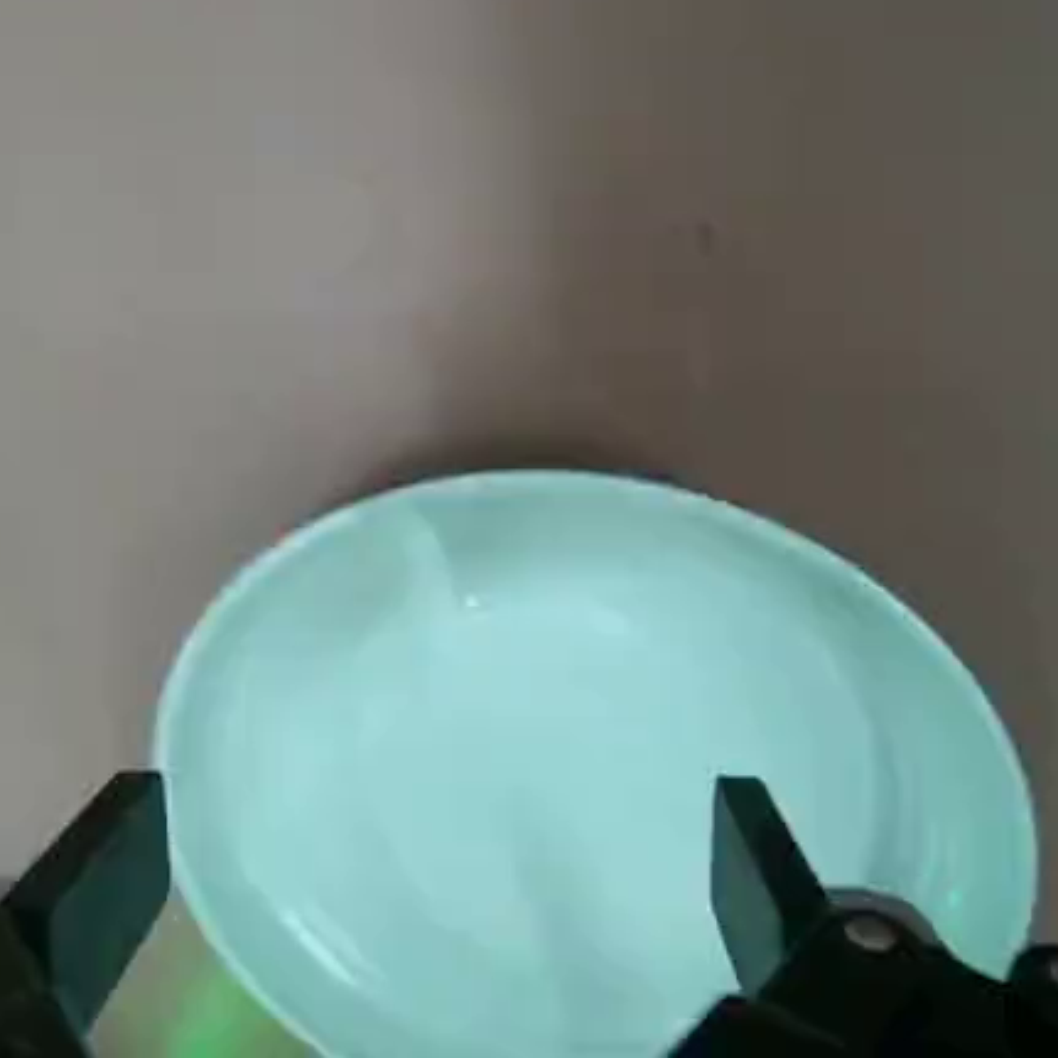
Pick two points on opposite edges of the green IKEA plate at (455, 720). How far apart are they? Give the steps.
Real size ≈ 18.4 cm
Edge pixels: (158, 764), (1017, 764)
Apparent size = 1017 - 158 = 859 px
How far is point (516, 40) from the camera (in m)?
0.173
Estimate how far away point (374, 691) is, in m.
0.233
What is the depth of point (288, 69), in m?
0.183
